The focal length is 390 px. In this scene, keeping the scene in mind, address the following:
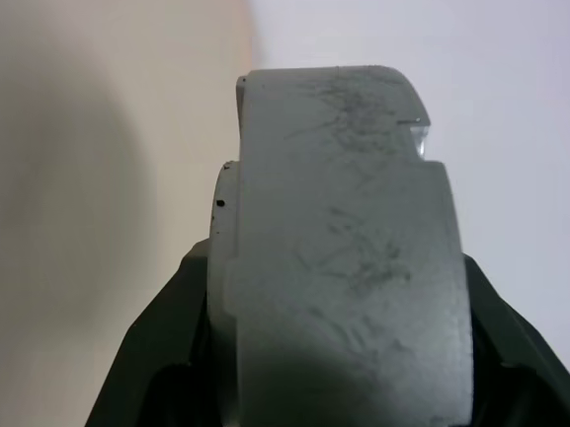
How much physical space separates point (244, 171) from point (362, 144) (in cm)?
2.1

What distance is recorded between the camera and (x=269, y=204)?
0.202 feet

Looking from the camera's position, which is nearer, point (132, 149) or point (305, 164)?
point (305, 164)

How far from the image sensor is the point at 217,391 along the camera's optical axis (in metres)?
0.064

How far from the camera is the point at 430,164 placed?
6.5 cm

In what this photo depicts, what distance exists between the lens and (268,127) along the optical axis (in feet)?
0.228

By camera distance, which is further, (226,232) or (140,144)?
(140,144)

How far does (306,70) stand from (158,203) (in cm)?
12.0

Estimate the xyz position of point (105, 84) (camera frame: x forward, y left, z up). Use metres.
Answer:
(0.148, 0.069, 0.050)

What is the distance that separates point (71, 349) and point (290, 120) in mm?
95

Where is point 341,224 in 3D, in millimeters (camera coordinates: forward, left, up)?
(60, -9, -2)

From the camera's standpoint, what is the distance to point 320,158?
65 millimetres

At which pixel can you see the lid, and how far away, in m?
(348,260), 0.058 m

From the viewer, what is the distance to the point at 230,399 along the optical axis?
63mm

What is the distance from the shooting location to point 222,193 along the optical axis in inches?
2.68

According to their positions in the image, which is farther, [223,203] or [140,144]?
[140,144]

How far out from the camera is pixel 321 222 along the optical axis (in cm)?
6.0

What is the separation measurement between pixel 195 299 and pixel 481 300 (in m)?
0.051
